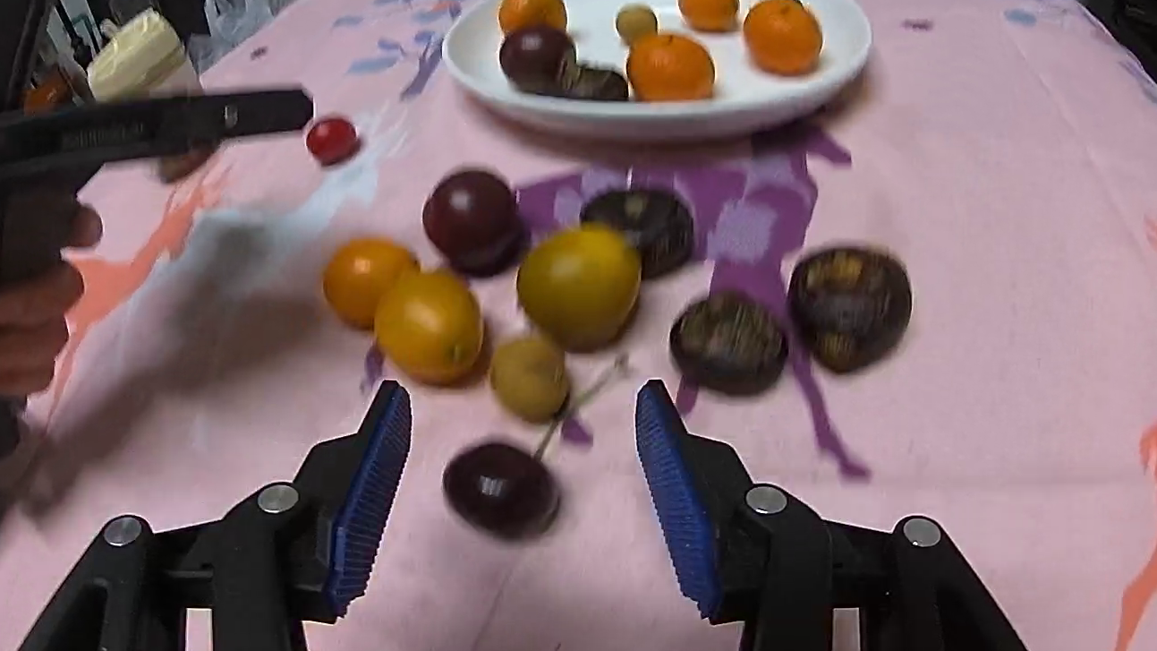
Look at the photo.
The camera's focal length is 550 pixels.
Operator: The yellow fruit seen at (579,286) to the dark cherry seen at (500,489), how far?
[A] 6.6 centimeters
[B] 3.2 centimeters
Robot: A
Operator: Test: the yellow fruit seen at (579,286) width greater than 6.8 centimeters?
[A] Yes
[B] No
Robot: B
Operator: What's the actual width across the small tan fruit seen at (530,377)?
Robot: 2.4 centimeters
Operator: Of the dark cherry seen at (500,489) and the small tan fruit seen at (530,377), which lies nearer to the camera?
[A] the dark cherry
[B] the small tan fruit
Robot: A
